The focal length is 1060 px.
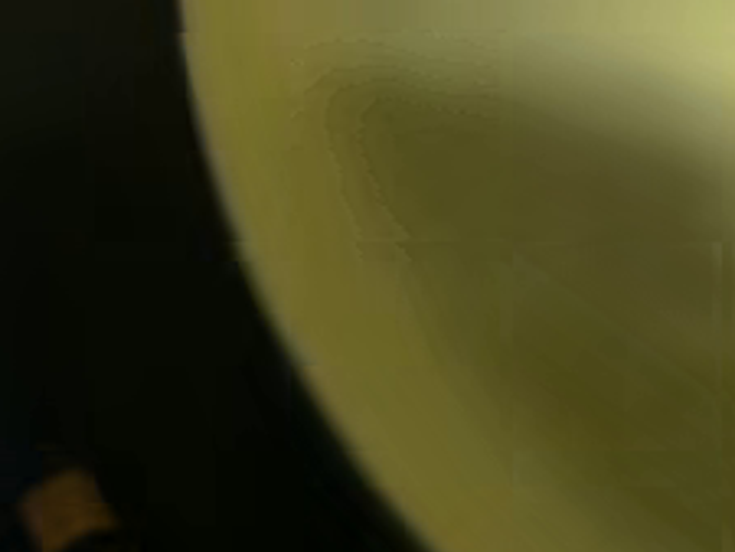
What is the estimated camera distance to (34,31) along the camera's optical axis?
130 mm

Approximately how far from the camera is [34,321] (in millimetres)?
125

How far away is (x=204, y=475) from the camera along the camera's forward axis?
0.12 meters

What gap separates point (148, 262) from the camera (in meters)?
0.12

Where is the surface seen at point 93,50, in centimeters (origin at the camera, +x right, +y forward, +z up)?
(-3.2, 12.8, 2.7)

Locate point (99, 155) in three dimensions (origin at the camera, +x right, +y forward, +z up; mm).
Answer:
(-30, 126, 14)

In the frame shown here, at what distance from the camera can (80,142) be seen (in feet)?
0.42

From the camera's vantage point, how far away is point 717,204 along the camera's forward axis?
11.1 cm

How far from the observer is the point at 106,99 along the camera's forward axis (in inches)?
5.00

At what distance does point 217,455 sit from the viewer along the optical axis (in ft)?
0.39

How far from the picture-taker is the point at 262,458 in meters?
0.12
